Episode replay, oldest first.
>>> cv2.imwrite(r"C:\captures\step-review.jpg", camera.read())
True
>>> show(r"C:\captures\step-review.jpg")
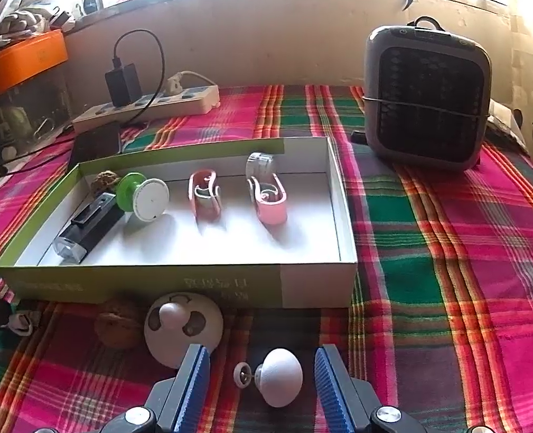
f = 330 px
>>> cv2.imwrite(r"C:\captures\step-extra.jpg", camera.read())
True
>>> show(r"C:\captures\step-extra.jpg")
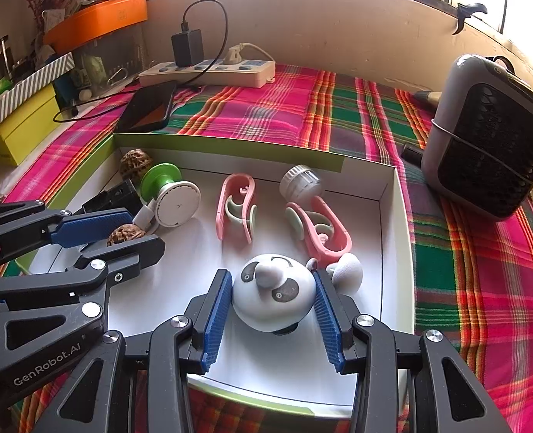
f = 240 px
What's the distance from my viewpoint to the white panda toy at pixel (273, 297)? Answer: about 0.103 metres
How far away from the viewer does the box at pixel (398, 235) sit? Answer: about 0.120 metres
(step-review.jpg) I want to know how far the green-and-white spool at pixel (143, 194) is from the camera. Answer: about 0.233 metres
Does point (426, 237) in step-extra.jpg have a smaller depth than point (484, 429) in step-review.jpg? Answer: no
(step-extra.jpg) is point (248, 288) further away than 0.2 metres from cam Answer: no
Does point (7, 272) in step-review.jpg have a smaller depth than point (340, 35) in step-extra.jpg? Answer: yes
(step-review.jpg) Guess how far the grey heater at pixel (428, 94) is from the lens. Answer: about 0.244 metres
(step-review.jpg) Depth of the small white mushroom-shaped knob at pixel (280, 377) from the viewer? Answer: about 0.119 metres
